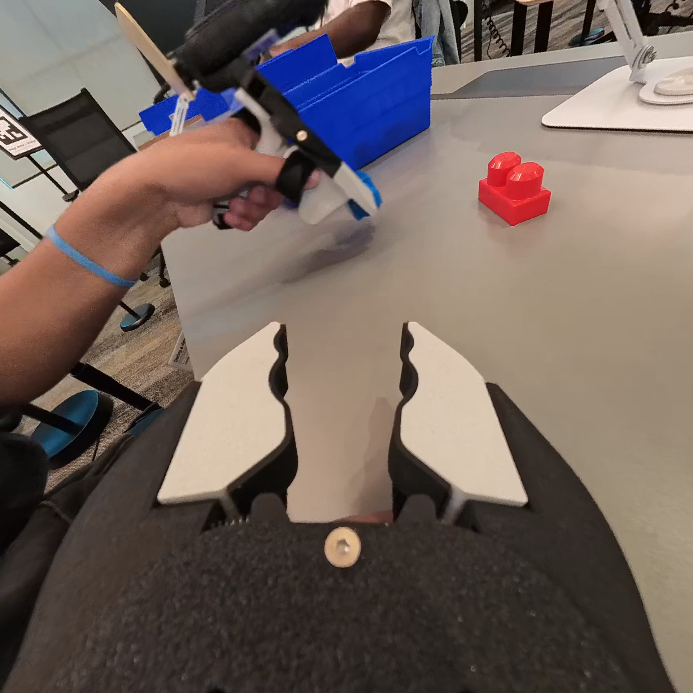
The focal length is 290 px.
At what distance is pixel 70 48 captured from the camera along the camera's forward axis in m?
3.181

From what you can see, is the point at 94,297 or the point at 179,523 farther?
the point at 94,297

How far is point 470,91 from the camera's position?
0.521m

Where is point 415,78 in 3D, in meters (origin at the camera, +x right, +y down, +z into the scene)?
(0.098, -0.380, 0.413)

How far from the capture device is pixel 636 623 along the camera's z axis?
45 millimetres

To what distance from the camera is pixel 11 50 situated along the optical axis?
3010 mm

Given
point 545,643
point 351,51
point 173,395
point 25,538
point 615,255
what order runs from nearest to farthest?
point 545,643, point 615,255, point 25,538, point 351,51, point 173,395

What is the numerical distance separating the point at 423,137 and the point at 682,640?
557 mm

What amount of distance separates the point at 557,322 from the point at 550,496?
0.164 meters

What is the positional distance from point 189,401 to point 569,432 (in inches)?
6.81

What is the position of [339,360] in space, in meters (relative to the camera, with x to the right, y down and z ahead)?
(-0.005, 0.011, 0.226)

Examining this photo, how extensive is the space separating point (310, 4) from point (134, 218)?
20.8cm

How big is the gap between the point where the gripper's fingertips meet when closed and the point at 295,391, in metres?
0.097

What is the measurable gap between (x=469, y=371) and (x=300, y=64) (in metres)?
1.042

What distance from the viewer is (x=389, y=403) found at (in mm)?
190

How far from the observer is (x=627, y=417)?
14.4 cm

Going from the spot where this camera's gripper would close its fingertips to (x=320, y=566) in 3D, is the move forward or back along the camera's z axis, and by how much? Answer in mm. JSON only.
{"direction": "back", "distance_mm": 96}

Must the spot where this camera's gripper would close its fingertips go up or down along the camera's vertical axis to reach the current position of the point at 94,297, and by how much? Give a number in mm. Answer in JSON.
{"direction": "up", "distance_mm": 35}

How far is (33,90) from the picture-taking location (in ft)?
10.538

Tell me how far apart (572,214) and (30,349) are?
49.8cm

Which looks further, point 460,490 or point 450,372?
point 450,372

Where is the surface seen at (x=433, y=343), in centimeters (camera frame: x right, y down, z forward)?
(3.3, -0.1, 10.9)

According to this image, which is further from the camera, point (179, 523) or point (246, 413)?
point (246, 413)

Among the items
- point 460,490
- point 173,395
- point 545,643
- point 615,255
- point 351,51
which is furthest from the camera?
point 173,395

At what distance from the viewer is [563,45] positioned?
249.3cm

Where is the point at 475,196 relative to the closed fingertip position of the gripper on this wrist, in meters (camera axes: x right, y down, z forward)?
(0.137, -0.150, 0.165)

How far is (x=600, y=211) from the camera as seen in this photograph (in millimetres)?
236
